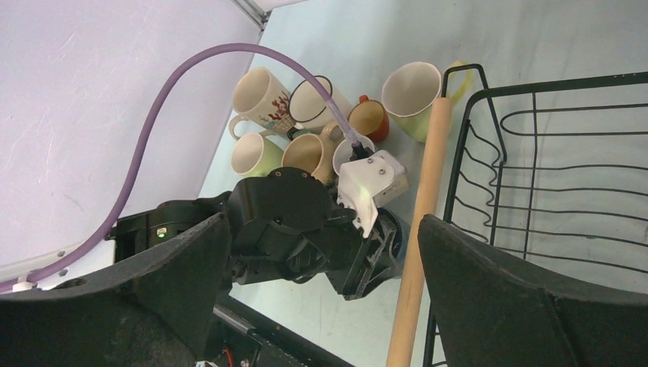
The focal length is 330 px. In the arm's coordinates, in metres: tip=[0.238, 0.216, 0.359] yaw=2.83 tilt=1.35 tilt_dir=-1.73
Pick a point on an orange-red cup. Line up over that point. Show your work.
Orange-red cup: at (367, 116)
Going straight down, the gripper lands at: (473, 288)
Error right in the picture ≈ -0.110 m
Error up in the picture ≈ 0.273 m
Picture right, in the arm's axes = (cos(yaw), sin(yaw)) = (cos(2.83), sin(2.83)) = (-0.952, 0.307)
Picture up, in the arm's axes = (-sin(yaw), cos(yaw)) = (-0.307, -0.952)
Move = error right * picture right + error up * picture up = -0.110 * (-0.952, 0.307) + 0.273 * (-0.307, -0.952) = (0.021, -0.294) m
New position = tip + move = (0.238, 0.216) + (0.021, -0.294) = (0.259, -0.078) m
Distance to move = sqrt(0.021^2 + (-0.294)^2) = 0.295 m
Lined up before moving (within 0.02 m)? 0.295 >= 0.02, so no
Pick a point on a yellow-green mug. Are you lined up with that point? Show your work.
Yellow-green mug: at (413, 84)
Going straight down, the gripper lands at: (473, 288)
Error right in the picture ≈ -0.020 m
Error up in the picture ≈ 0.270 m
Picture right, in the arm's axes = (cos(yaw), sin(yaw)) = (cos(2.83), sin(2.83)) = (-0.952, 0.307)
Picture up, in the arm's axes = (-sin(yaw), cos(yaw)) = (-0.307, -0.952)
Move = error right * picture right + error up * picture up = -0.020 * (-0.952, 0.307) + 0.270 * (-0.307, -0.952) = (-0.064, -0.263) m
New position = tip + move = (0.238, 0.216) + (-0.064, -0.263) = (0.174, -0.047) m
Distance to move = sqrt((-0.064)^2 + (-0.263)^2) = 0.271 m
Lined up (within 0.02 m)? 0.271 >= 0.02, so no
